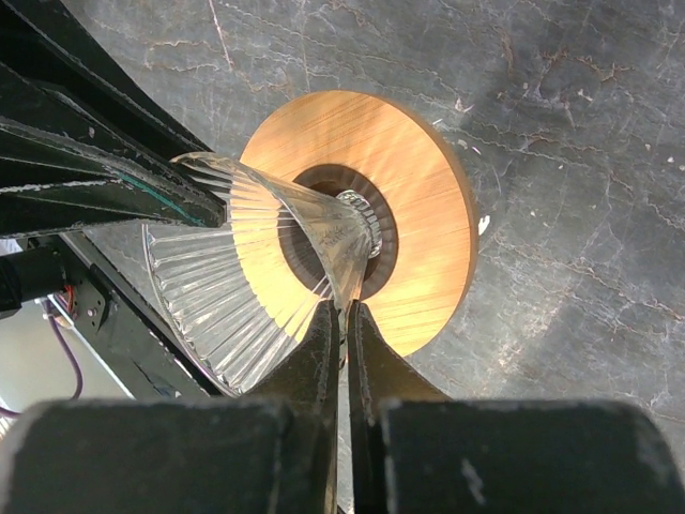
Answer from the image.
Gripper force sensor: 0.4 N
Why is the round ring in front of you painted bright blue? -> The ring isn't blue; it's a light tan wood colour.
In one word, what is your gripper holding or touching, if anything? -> Cone
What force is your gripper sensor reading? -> 0.4 N
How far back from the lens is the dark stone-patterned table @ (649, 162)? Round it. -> roughly 25 centimeters
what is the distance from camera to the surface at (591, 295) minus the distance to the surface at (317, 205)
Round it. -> roughly 13 centimeters
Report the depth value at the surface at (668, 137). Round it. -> roughly 24 centimeters
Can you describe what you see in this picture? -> My dark gripper fingers are closed on the rim of a clear, ribbed cone with a round wooden collar, above a dark grey surface with pale stone-like veins, with black machine parts at the left.
